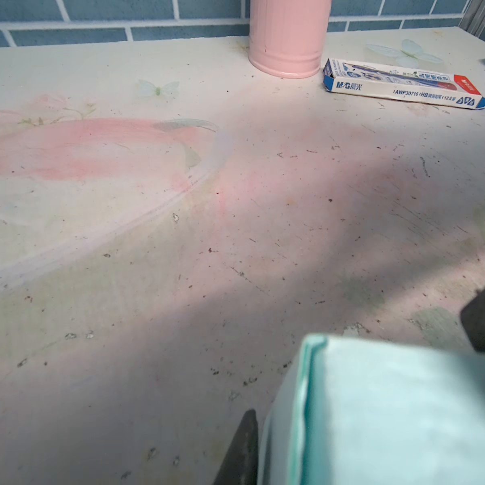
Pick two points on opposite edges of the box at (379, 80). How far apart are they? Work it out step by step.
Actual size ~ 19.2 cm
Endpoints: (323, 74), (480, 93)
Apparent size = sqrt((480 - 323)**2 + (93 - 74)**2) = 158 px
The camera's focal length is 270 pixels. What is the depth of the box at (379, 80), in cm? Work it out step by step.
Distance = focal length * actual size / apparent size = 270 * 19.2 / 158 = 32.8 cm
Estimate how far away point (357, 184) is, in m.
0.235
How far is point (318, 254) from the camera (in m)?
0.188
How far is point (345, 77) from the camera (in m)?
0.308
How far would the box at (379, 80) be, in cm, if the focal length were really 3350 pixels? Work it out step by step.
Distance = focal length * actual size / apparent size = 3350 * 19.2 / 158 = 407.1 cm
